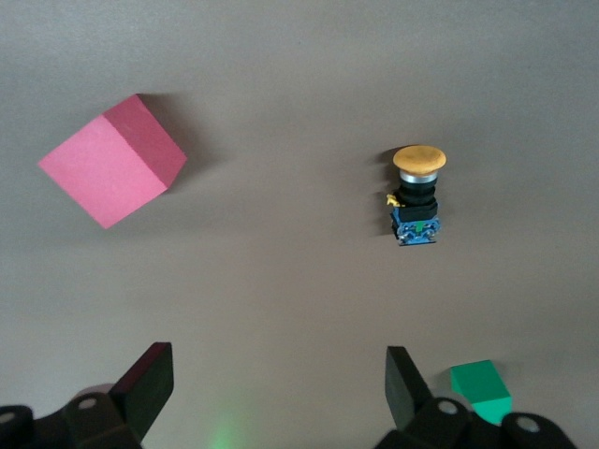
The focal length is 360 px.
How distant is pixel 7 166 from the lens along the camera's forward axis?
28.9cm

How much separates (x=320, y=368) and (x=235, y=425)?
16.3cm

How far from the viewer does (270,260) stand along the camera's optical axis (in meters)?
0.35

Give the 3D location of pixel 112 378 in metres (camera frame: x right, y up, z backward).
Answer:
(-0.228, -0.180, -0.432)

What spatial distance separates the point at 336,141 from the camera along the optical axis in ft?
0.94

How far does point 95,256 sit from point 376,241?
264 millimetres

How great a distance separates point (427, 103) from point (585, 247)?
0.747 ft

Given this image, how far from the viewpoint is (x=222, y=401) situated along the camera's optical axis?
0.46m

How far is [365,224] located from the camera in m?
0.33

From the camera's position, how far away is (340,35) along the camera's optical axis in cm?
24.7

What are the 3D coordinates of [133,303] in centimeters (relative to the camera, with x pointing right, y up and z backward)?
(-17.3, -7.7, -37.0)

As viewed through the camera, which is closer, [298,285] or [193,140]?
[193,140]

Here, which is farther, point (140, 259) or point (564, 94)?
point (140, 259)

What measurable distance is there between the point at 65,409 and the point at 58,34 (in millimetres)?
248

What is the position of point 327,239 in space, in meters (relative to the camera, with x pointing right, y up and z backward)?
(0.023, -0.011, -0.336)

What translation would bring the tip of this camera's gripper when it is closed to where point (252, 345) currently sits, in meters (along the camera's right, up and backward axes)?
(-0.046, -0.070, -0.244)

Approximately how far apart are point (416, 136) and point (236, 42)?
15.1 cm

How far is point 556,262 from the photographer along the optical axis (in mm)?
360

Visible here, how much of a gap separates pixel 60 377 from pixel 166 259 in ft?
0.76

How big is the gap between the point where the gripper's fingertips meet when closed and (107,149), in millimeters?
169

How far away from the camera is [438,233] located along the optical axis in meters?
0.34

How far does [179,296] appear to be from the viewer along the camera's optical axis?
14.46 inches

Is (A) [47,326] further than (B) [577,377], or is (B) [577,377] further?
(B) [577,377]

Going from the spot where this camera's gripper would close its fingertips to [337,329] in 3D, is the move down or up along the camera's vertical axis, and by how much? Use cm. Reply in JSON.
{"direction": "down", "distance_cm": 4.9}

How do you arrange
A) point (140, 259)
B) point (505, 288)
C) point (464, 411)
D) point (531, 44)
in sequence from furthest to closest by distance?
1. point (505, 288)
2. point (140, 259)
3. point (531, 44)
4. point (464, 411)

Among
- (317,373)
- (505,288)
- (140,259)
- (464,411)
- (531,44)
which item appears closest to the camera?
(464,411)

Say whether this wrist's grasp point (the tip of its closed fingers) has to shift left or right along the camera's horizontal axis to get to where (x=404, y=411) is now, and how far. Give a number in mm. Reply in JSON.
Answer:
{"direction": "right", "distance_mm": 45}
